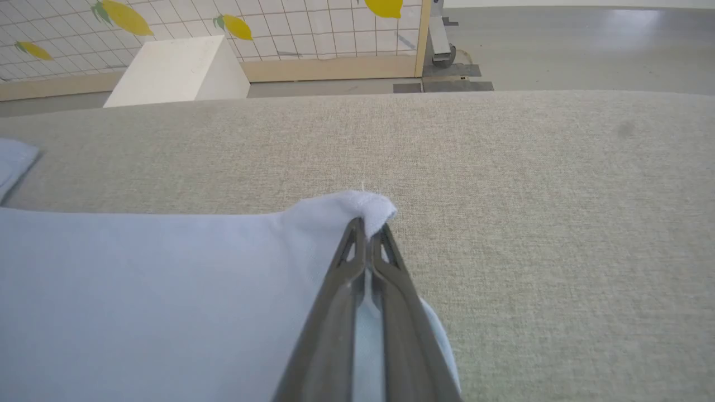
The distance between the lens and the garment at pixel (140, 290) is 143 mm.
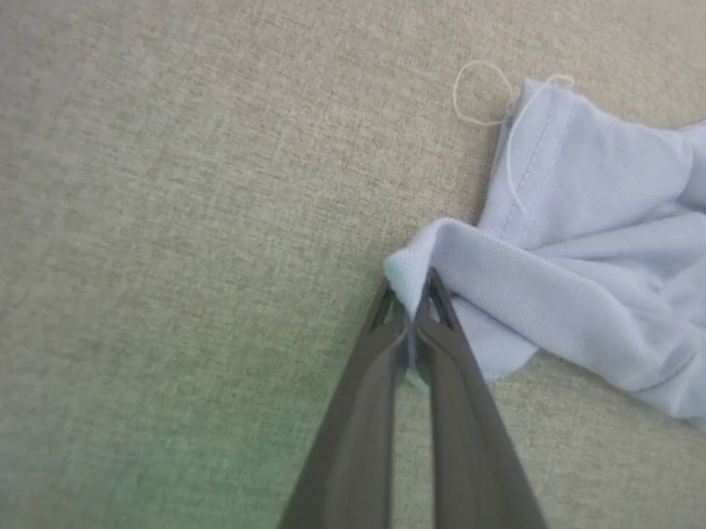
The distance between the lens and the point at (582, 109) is 110 mm.
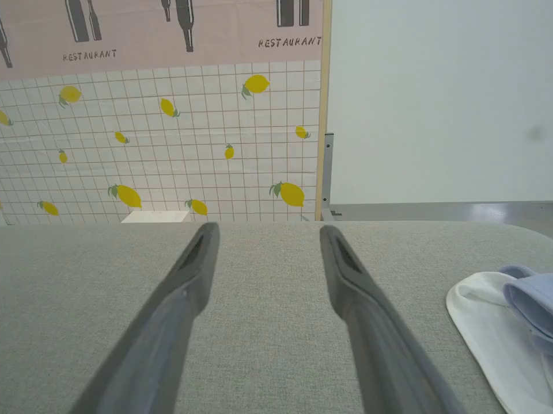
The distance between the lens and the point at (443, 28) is 902 mm.
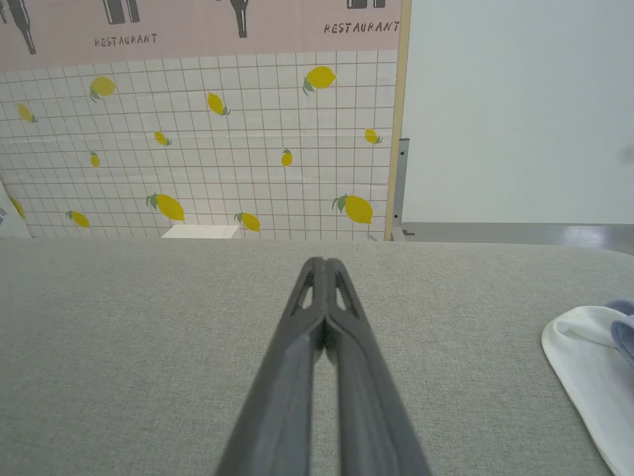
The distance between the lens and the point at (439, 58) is 907 mm.
